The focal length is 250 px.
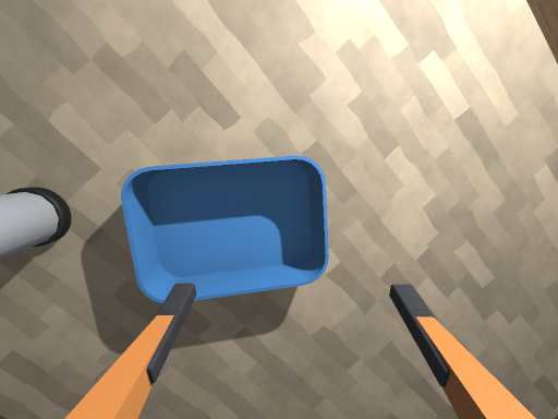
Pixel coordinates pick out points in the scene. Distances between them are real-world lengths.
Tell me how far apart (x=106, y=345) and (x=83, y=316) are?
2.56 inches

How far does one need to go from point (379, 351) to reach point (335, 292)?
17.6 centimetres

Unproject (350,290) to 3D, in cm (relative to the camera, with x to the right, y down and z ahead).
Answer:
(14.1, 16.0, 48.6)

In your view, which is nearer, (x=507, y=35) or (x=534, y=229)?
(x=507, y=35)

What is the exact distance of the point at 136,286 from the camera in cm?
42.7

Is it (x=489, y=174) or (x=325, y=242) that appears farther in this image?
(x=489, y=174)

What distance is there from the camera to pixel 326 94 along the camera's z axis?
416 mm

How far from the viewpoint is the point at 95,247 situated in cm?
40.7

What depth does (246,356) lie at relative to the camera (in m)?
0.48

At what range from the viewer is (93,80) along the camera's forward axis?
36.6 centimetres

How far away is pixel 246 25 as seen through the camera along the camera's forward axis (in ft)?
1.25

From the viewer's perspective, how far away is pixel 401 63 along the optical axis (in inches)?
16.71

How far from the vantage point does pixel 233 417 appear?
0.50 m

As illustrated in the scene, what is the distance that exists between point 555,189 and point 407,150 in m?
0.35

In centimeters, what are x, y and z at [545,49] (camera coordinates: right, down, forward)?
(49.2, -29.5, 45.6)

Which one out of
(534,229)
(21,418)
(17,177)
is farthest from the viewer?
(534,229)

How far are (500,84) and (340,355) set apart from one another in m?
0.60
